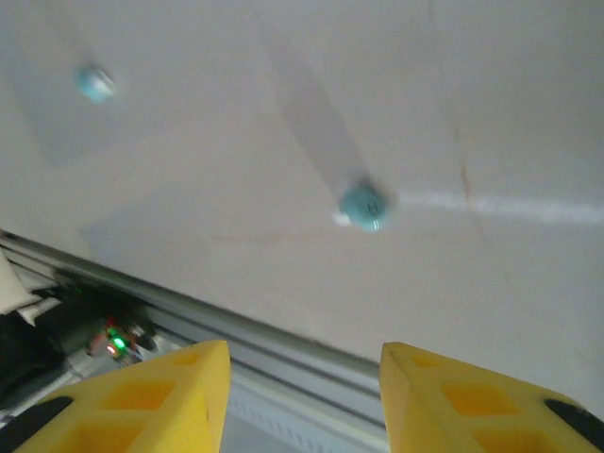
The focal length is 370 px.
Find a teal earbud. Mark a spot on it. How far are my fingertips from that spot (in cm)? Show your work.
Where the fingertips would meet: at (305, 359), depth ≈ 9.4 cm
Teal earbud: at (363, 206), depth ≈ 16.7 cm
Ahead = object depth − fingertip depth = 16.7 − 9.4 = 7.3 cm
Right of the fingertips ≈ 2.7 cm
Down from the fingertips ≈ -4.3 cm
Distance = √(ahead² + right² + down²) = √(7.3² + 2.7² + (-4.3)²) = 8.9 cm
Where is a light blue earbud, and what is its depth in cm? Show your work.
Pixel: (95, 82)
Edge pixels: (83, 95), (106, 71)
Size in pixels = √((106 − 83)² + (95 − 71)²) = 33 px
Real size ≈ 2.2 cm
Distance = focal length × real size / size in pixels = 370 × 2.2 / 33 = 24.7 cm
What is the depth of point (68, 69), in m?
0.261
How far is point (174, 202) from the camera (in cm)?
26.4
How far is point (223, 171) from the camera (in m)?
0.219
